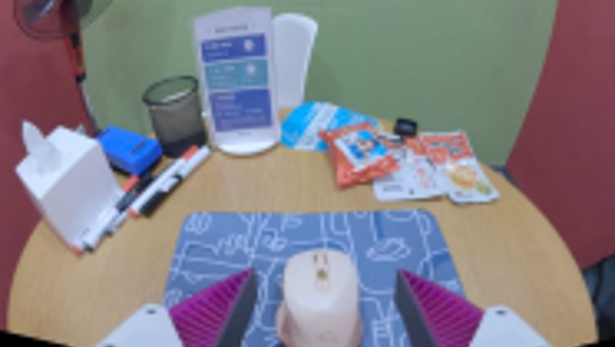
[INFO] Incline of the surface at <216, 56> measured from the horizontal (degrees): 81 degrees
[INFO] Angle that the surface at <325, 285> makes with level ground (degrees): 19 degrees
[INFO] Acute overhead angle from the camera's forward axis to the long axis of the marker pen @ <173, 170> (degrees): 18 degrees
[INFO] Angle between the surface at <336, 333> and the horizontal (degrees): 39 degrees
